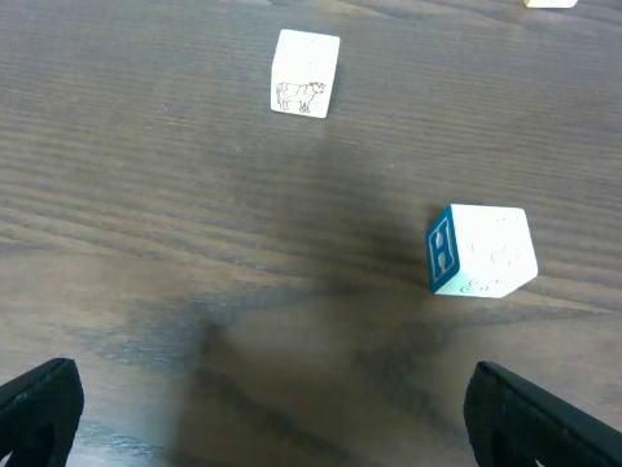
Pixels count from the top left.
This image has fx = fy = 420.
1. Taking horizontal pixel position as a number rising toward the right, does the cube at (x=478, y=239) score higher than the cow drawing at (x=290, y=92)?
yes
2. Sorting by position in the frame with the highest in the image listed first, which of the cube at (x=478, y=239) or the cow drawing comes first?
the cow drawing
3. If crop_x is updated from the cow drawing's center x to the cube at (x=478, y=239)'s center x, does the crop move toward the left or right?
right
